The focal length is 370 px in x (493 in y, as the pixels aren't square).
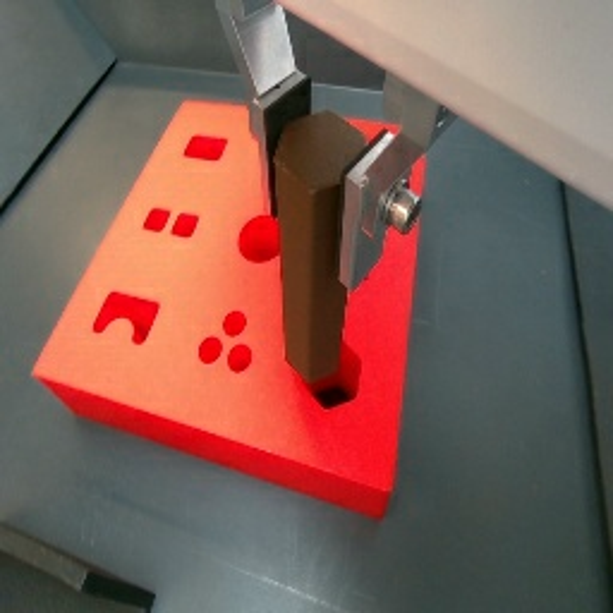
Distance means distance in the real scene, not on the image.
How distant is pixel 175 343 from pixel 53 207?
0.24 m

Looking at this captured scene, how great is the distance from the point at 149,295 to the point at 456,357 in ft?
0.73

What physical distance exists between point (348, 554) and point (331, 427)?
0.214ft

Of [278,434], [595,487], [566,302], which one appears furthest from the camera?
[566,302]

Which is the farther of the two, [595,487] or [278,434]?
[595,487]

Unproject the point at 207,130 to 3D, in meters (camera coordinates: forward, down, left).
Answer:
(0.337, -0.120, 0.084)

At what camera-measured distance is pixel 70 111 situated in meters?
0.45

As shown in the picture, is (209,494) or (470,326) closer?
(209,494)

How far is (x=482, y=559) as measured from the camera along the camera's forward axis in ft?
0.72

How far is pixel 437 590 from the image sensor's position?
0.21 metres

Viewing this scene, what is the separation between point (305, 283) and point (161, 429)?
14.3 centimetres

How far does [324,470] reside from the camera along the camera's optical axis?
0.652ft

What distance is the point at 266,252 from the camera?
1.010 feet

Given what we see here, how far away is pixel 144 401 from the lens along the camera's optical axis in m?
0.22

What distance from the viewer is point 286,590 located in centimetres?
21.9

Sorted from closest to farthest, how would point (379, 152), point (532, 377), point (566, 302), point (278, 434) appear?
1. point (379, 152)
2. point (278, 434)
3. point (532, 377)
4. point (566, 302)

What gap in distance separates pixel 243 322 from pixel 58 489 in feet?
0.51

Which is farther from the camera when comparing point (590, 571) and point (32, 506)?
point (32, 506)

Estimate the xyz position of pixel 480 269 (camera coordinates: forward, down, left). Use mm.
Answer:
(309, -23, -150)

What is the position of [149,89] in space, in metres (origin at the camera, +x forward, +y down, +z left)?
(0.468, -0.205, 0.189)

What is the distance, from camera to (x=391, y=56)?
0.08m

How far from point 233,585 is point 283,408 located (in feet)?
0.29

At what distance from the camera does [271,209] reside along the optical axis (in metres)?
0.15
